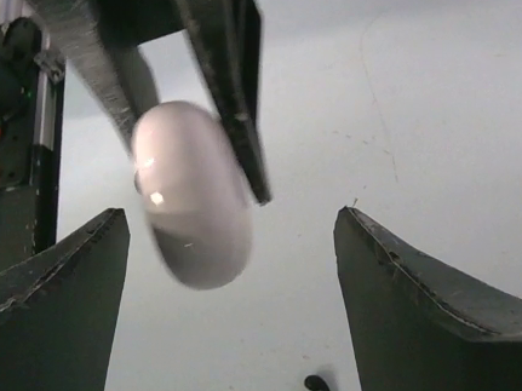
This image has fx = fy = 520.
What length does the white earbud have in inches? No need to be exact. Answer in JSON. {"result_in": 2}
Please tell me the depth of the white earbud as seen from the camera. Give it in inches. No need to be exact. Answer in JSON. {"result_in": 5}
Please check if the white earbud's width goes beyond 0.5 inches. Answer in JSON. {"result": true}
